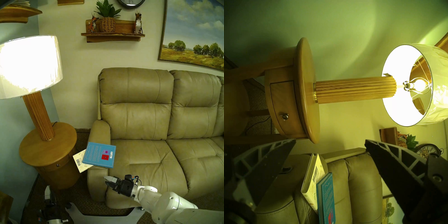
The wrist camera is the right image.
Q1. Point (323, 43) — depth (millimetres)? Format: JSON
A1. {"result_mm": 673}

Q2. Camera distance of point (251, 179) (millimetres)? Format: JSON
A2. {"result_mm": 50}

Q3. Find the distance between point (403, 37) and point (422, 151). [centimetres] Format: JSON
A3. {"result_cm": 144.7}

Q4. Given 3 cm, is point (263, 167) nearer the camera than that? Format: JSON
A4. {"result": false}

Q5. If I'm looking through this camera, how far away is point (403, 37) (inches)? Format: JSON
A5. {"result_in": 26.1}

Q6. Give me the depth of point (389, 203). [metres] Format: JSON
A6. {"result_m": 1.168}

